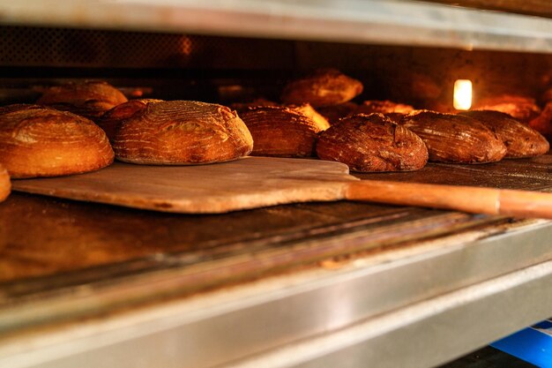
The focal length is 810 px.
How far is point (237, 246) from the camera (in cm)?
100.1
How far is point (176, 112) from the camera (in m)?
1.451
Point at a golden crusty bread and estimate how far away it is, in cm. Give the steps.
Pixel: (182, 134)
Edges: (115, 136), (250, 134)
Span in the image = sqrt((250 - 115)^2 + (136 - 134)^2) = 135 px
Physical span: about 24.0 cm
Distance from the camera = focal length * physical span / span in the image = 810 * 24.0 / 135 = 144.0 cm
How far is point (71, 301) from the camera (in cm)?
89.3
